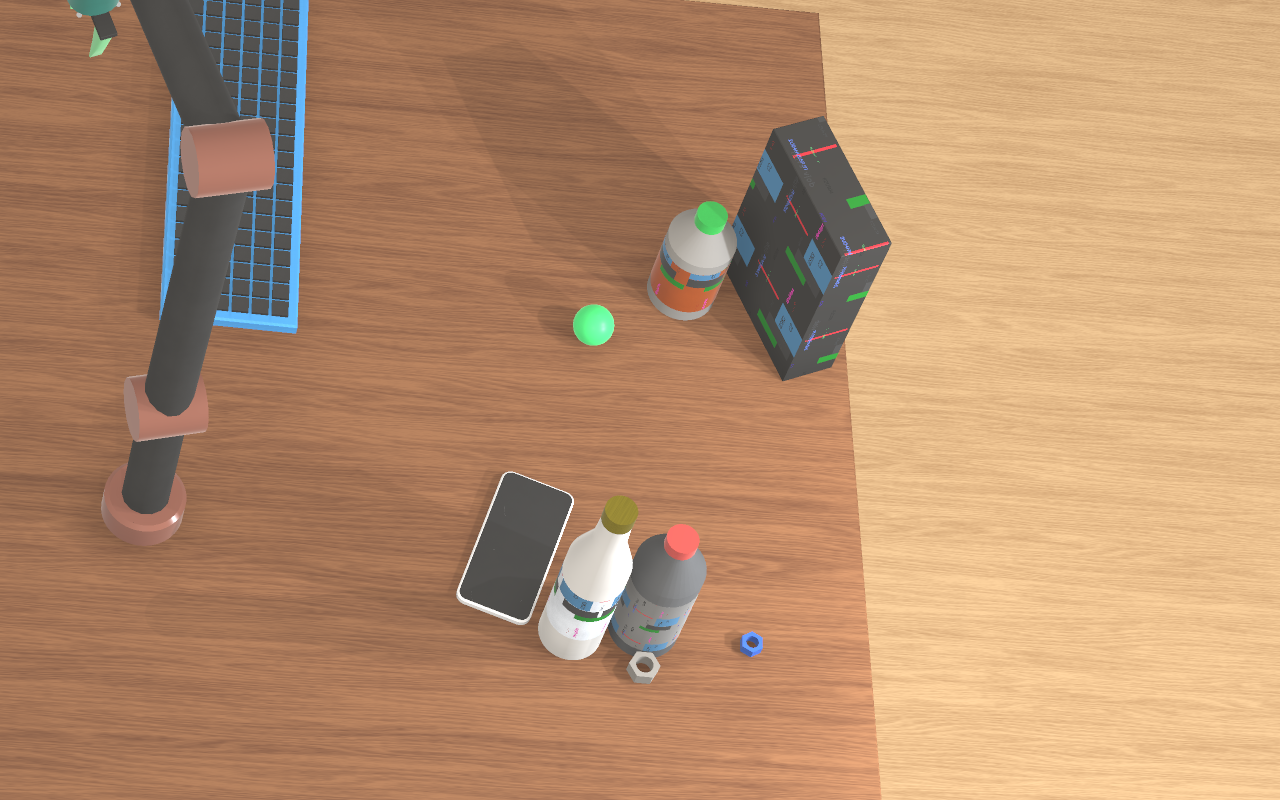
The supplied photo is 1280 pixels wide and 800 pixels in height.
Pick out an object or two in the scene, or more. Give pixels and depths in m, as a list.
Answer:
- bottle (692,262): 3.908 m

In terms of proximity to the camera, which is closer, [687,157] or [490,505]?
[490,505]

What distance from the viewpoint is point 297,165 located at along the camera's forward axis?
3.970 metres

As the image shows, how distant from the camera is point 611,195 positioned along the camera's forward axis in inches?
159.38

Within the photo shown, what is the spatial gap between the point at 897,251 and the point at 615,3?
1117 mm

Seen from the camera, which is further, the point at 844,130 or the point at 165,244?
the point at 844,130

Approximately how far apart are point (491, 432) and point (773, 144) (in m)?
0.382

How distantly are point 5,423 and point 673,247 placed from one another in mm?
656

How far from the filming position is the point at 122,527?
371.2 cm

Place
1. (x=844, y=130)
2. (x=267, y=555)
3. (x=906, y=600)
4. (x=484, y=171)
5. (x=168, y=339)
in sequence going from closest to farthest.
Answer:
1. (x=168, y=339)
2. (x=267, y=555)
3. (x=484, y=171)
4. (x=906, y=600)
5. (x=844, y=130)

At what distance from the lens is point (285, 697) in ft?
12.099

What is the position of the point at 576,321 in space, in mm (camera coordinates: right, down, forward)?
(-61, -76, 3930)

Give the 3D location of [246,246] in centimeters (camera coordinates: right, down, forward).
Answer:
(-37.6, -14.7, 390.9)

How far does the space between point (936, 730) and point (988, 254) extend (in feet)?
2.289

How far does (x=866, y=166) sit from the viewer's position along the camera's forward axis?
526.8cm

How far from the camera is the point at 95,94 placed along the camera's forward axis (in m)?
3.979

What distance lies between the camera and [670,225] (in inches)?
154.57

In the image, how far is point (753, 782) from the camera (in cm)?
374.5
